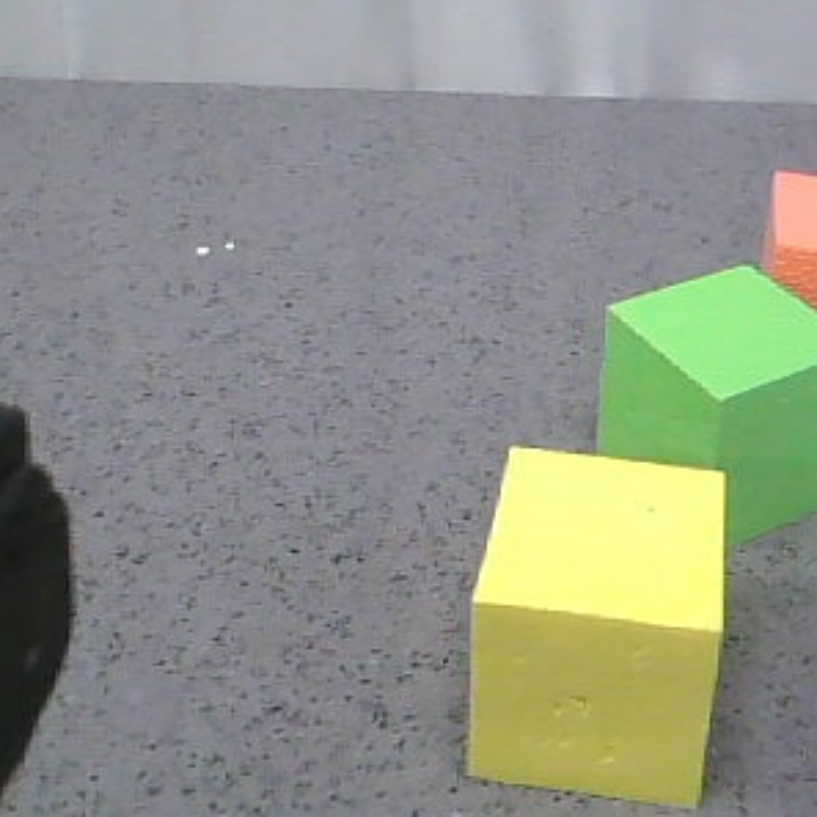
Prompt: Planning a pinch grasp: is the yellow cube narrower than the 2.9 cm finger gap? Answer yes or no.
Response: No

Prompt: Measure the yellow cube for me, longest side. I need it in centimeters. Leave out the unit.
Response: 8.4

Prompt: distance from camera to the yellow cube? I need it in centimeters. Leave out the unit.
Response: 32.3

